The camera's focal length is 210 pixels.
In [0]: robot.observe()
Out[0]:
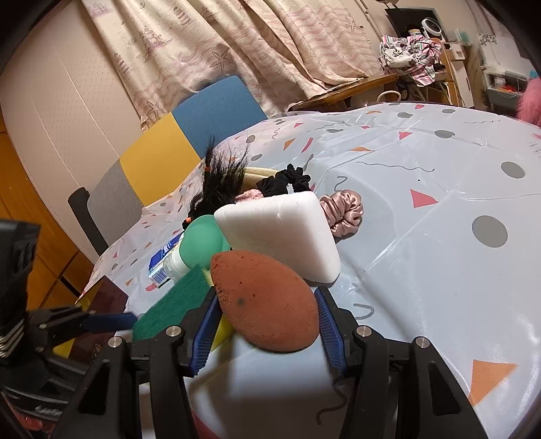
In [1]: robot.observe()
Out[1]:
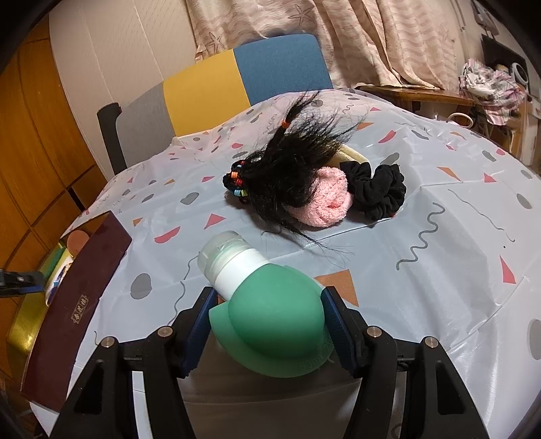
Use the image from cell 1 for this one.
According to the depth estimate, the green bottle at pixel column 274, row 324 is three inches from the camera.
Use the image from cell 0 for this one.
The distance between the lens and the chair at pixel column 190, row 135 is thirty-four inches.
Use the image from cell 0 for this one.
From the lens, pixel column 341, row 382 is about three inches away.
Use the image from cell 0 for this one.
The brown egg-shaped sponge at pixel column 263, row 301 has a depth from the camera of four inches.
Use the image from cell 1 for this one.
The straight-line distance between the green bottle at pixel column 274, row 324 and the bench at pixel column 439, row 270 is five inches.
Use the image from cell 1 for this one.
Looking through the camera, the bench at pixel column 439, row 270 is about four inches away.
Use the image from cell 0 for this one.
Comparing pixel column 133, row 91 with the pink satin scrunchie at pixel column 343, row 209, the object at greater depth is pixel column 133, row 91.
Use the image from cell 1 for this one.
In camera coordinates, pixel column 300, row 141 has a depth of six inches.
